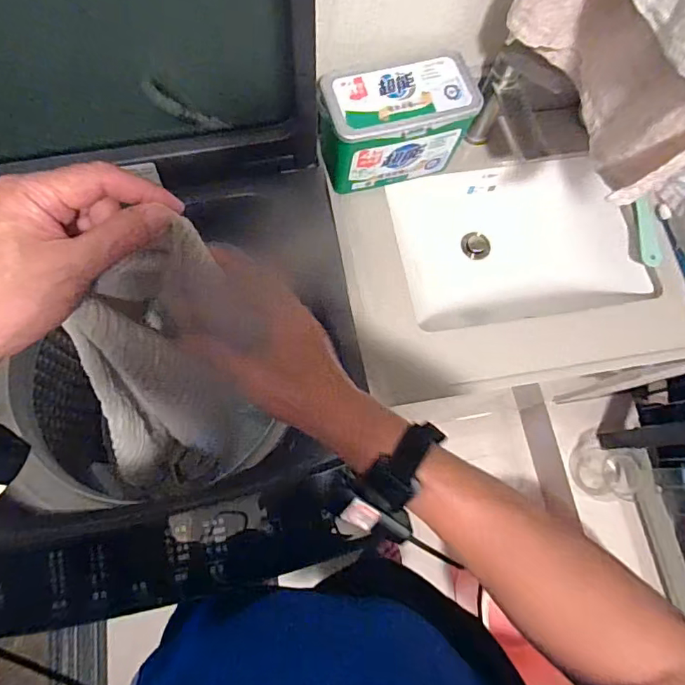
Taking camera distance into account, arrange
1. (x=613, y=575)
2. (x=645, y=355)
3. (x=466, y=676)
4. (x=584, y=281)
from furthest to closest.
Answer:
(x=584, y=281)
(x=645, y=355)
(x=466, y=676)
(x=613, y=575)

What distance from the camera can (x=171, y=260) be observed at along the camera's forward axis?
0.33m

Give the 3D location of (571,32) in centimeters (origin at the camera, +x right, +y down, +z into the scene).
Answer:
(28.1, -38.3, 59.9)

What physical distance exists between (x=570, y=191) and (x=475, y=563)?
745mm

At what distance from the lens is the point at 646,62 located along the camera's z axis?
0.52m

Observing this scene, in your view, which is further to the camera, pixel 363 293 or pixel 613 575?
pixel 363 293

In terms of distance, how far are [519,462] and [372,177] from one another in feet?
3.35

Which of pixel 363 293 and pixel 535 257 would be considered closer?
pixel 363 293

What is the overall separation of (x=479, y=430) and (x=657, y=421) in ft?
1.47

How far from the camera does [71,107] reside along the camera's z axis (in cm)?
71.4

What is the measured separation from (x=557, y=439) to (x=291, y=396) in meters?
1.14

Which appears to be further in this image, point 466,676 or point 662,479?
point 662,479

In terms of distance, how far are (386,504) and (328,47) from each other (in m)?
0.62

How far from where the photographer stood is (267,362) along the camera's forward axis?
1.213 feet

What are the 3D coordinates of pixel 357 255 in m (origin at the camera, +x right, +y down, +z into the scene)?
(0.022, -0.140, 0.785)

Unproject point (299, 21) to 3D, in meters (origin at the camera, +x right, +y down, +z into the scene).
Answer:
(-0.044, -0.321, 0.472)

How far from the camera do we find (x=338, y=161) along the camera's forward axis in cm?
73.9

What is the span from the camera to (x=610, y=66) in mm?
574

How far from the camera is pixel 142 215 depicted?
27.9 cm

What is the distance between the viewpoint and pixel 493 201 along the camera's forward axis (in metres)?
0.95

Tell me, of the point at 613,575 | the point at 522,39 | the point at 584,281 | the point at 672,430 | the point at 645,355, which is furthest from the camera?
the point at 672,430

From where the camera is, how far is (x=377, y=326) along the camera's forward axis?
75.9 cm

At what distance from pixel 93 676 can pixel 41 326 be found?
4.533 feet
